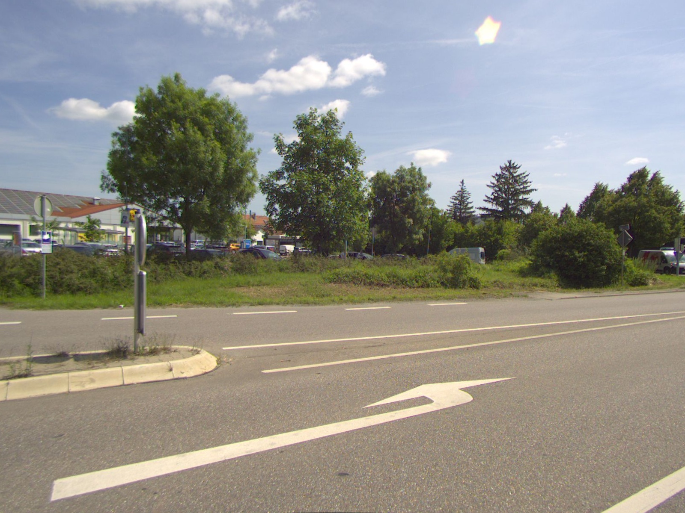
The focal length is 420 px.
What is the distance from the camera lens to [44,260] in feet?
42.1

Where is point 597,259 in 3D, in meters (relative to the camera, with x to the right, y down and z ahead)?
(16.61, 0.19, 27.70)

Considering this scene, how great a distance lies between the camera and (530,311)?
11.3 m

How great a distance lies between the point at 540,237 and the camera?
30242 mm

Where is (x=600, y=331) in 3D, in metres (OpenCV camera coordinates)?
(5.27, 1.47, 8.67)

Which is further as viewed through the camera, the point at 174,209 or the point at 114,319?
the point at 174,209

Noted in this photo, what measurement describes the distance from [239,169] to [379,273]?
7699mm

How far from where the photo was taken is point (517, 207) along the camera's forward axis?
2950 inches

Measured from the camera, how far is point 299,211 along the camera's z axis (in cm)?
2541

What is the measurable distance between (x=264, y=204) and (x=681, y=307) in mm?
19581

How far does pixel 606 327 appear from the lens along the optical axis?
9.09 meters

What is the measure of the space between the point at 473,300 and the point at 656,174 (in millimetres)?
38216

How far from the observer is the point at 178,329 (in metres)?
7.91

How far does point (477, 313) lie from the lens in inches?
431

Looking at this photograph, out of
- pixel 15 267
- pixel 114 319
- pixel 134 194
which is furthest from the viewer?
pixel 134 194

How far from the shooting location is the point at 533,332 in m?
8.28

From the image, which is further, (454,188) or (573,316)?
(454,188)

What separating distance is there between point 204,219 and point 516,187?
64.6m

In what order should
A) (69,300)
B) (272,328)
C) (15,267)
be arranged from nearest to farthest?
(272,328), (69,300), (15,267)

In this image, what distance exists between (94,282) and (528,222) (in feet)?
129

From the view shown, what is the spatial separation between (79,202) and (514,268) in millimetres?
69278

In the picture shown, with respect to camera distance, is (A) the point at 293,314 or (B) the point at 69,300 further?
(B) the point at 69,300

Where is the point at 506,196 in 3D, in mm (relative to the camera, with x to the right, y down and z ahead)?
(28425, -10144, 73702)
